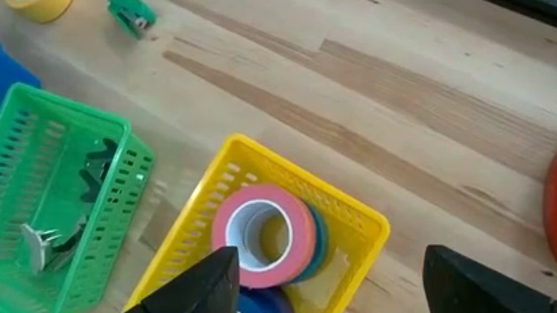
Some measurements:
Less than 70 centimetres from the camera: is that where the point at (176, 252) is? Yes.
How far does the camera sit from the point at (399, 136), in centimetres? I'd estimate 29.8 centimetres.
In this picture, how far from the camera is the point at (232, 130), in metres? 0.336 metres from the camera.
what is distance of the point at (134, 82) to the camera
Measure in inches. Maybe 14.6 inches.
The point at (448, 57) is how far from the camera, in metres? It's about 0.301 metres away.
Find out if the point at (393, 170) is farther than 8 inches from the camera Yes.
